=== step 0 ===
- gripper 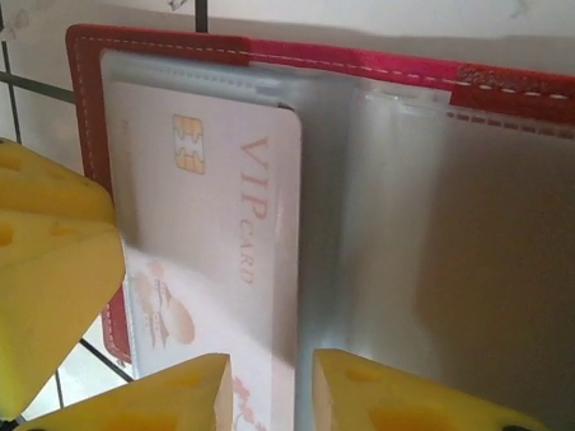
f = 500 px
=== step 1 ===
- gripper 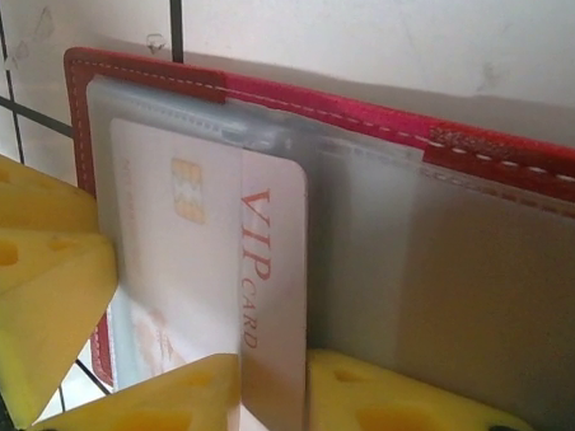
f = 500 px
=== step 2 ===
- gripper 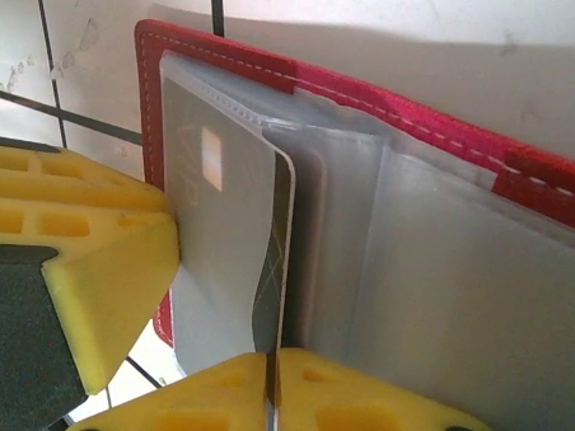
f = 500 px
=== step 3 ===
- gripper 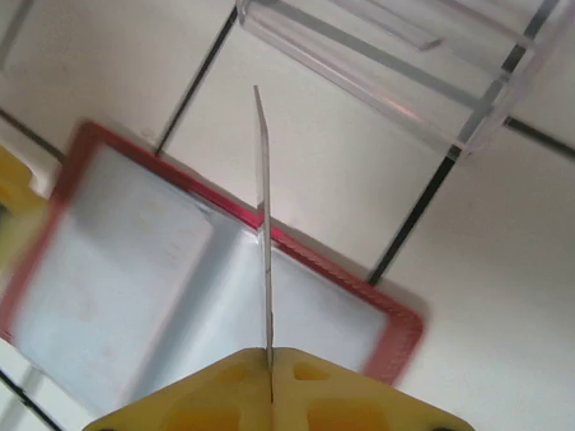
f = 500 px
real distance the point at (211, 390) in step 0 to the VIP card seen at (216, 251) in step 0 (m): 0.035
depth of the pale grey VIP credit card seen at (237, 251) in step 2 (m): 0.105
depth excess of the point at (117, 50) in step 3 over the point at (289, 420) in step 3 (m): 0.143
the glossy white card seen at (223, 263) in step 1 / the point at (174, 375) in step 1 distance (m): 0.022
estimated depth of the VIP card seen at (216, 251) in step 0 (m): 0.104
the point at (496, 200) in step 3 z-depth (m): 0.169
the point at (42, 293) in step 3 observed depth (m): 0.205
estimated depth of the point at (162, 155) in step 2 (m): 0.137
